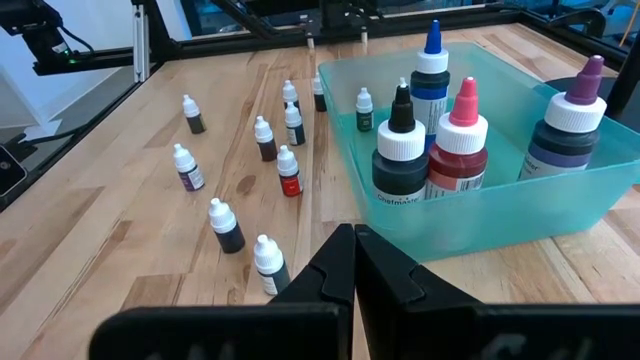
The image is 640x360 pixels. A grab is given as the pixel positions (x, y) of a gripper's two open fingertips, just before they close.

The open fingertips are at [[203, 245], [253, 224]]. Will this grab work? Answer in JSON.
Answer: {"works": true}

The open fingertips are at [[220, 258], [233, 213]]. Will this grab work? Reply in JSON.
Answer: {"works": true}

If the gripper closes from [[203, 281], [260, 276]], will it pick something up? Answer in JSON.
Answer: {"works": false, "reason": "finger_hits_object"}

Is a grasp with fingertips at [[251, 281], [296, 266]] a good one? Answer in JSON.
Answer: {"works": true}

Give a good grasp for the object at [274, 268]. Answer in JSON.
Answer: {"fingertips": [[246, 287], [302, 265]]}

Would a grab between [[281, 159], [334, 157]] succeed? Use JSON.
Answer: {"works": false, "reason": "misses"}

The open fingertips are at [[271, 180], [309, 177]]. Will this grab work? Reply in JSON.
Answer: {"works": true}

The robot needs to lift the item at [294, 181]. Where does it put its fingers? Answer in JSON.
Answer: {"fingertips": [[269, 183], [311, 174]]}

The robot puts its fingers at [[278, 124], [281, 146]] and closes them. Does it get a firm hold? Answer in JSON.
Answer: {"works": false, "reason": "slips"}

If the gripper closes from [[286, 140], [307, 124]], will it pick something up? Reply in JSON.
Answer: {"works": true}

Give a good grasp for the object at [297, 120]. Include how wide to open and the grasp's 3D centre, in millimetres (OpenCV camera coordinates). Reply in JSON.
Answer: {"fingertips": [[282, 128], [308, 134]], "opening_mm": 35, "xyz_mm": [-32, -56, 364]}

